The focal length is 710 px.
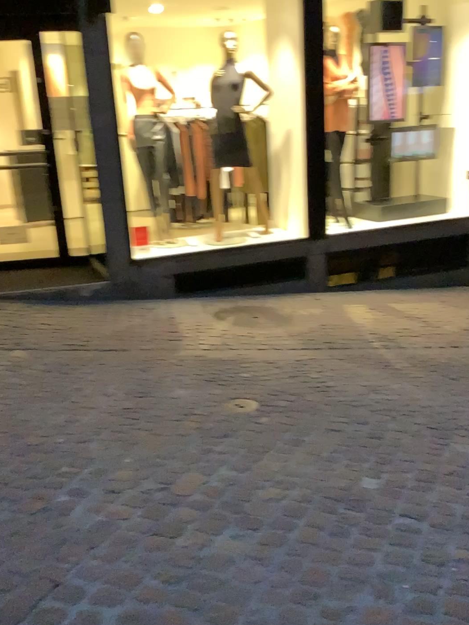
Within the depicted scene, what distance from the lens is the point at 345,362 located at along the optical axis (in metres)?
4.64

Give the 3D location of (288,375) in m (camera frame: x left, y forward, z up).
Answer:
(-0.33, 4.28, -0.39)

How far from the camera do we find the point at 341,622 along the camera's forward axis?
1959 mm

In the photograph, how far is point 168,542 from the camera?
2355 millimetres

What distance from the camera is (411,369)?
4.54 metres

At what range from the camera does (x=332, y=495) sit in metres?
2.71

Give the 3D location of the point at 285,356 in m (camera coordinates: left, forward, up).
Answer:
(-0.34, 4.73, -0.30)

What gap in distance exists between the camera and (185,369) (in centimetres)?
437

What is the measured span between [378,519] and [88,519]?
3.40 ft

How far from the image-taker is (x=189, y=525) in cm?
247

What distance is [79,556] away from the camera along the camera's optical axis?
2263 millimetres

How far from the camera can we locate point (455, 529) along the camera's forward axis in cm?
247

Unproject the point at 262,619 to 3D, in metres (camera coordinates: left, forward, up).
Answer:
(-0.08, 1.97, -0.86)
